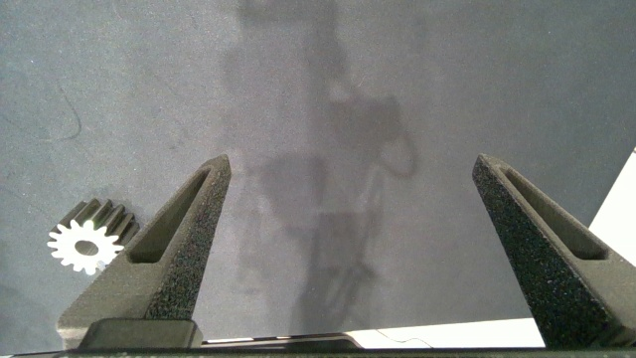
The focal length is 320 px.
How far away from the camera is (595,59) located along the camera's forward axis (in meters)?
0.245

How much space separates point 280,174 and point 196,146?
67mm

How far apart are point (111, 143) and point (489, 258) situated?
0.358m

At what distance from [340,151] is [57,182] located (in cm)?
21.7

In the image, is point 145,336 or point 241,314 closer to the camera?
point 145,336

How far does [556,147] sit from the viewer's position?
0.916 ft

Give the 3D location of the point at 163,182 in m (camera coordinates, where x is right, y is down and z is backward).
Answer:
(-0.124, 0.002, -0.252)

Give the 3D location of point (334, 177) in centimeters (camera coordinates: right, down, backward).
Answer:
(1.0, -0.2, -26.8)

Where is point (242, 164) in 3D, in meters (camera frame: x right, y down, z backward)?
(-0.062, -0.012, -0.253)

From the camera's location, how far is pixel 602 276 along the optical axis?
0.238 feet

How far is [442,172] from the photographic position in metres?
0.277

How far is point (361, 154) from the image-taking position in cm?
26.1

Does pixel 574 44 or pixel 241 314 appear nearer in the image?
pixel 574 44

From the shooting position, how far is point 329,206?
281 mm

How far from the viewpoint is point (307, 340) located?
361 millimetres

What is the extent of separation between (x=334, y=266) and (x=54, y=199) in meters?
0.239

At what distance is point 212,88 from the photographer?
0.223 meters

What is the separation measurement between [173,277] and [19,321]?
351 millimetres

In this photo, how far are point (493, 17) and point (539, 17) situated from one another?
3.4 cm

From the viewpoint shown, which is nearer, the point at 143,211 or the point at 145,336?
the point at 145,336

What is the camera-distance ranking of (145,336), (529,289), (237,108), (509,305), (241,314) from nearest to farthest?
(145,336)
(529,289)
(237,108)
(241,314)
(509,305)

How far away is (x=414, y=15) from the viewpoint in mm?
216

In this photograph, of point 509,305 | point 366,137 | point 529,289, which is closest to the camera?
point 529,289
